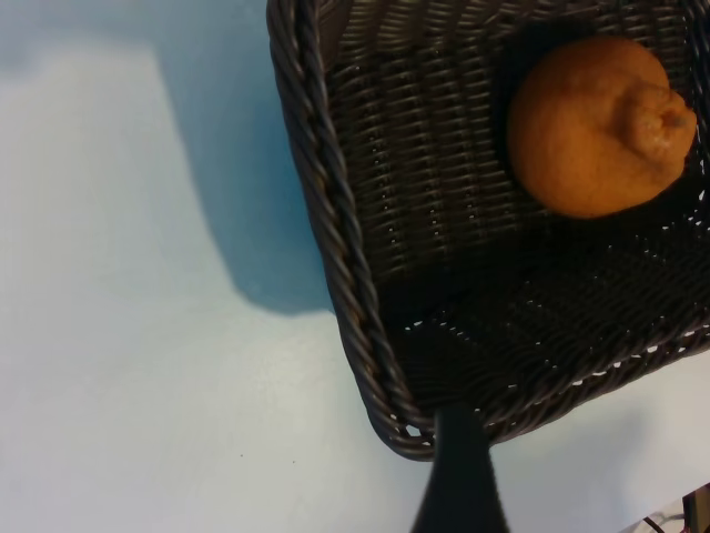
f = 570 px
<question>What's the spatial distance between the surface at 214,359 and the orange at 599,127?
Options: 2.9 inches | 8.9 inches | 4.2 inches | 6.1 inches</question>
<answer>8.9 inches</answer>
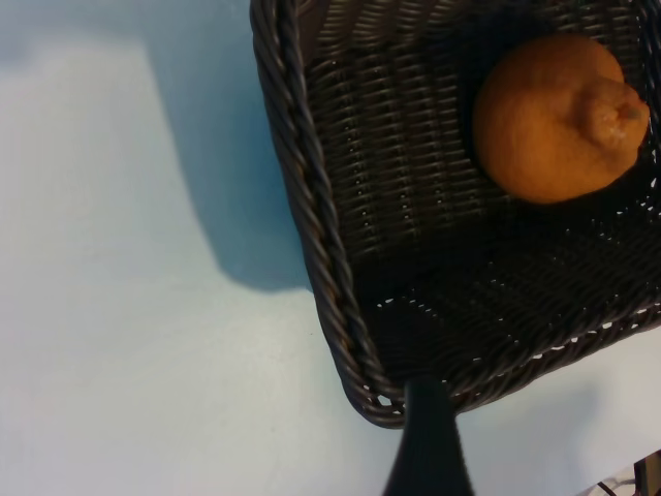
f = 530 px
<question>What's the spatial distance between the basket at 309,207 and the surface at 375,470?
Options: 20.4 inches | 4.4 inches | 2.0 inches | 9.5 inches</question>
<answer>9.5 inches</answer>
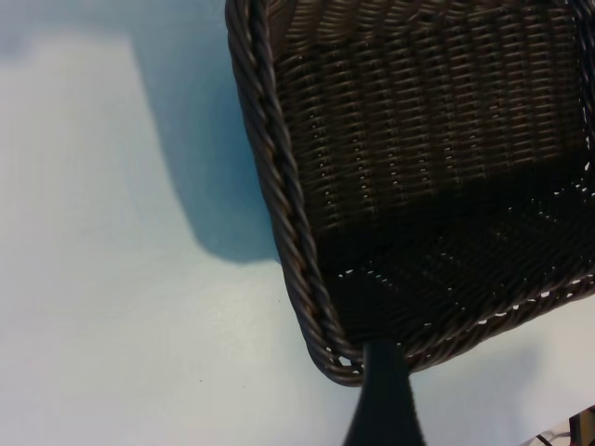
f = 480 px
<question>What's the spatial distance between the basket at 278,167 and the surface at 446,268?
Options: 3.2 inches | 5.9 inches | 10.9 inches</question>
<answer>5.9 inches</answer>
